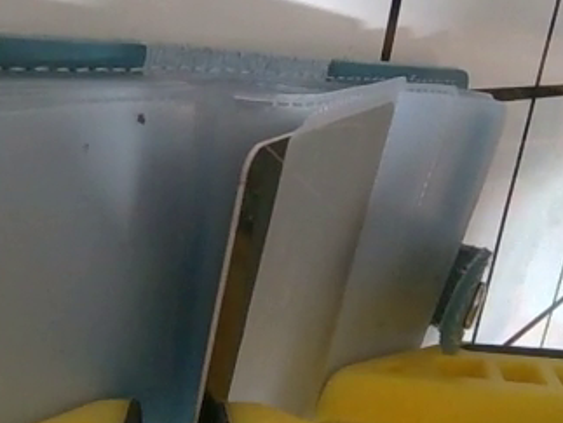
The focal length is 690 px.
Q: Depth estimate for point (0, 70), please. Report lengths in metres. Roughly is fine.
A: ~0.07 metres.
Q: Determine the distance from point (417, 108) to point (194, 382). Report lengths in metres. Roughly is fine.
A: ~0.07 metres.
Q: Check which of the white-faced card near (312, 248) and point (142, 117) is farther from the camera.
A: The white-faced card near (312, 248).
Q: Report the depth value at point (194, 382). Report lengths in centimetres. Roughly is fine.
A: ~10 centimetres.
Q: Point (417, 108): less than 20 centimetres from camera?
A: Yes.
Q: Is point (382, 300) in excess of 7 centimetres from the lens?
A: Yes.
